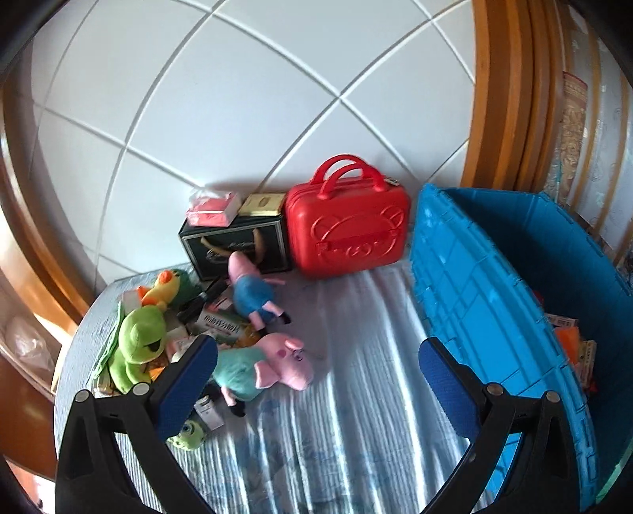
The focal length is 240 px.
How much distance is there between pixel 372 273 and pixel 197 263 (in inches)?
19.24

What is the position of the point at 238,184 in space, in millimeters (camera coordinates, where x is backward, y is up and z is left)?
(-629, 233, 217)

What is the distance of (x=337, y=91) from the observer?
1.664 ft

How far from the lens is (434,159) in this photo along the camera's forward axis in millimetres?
696

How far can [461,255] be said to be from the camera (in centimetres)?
30.3

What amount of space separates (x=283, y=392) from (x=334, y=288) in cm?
29.4

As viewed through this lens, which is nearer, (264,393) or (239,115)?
(264,393)

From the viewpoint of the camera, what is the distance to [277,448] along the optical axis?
0.348 m

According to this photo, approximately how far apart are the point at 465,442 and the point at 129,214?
1.040 metres

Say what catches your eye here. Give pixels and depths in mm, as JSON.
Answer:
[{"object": "green frog plush", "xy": [134, 340], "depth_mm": 341}, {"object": "blue plastic bin", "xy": [487, 300], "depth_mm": 250}, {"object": "black box", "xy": [237, 245], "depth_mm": 594}, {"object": "striped cloth", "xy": [347, 415], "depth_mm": 393}, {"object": "white tiled wall", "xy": [237, 99], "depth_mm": 470}, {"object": "duck plush", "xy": [162, 286], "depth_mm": 546}]

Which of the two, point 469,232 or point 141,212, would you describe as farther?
point 141,212

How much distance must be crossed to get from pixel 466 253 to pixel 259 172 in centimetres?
54.7

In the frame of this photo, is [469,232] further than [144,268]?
No

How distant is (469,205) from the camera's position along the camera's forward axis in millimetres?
422

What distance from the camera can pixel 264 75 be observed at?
44.4 centimetres

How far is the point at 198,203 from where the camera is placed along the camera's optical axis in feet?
1.737

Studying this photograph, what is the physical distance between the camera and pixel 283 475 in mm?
309

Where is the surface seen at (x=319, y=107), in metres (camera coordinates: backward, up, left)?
(-0.531, 0.417, -0.008)
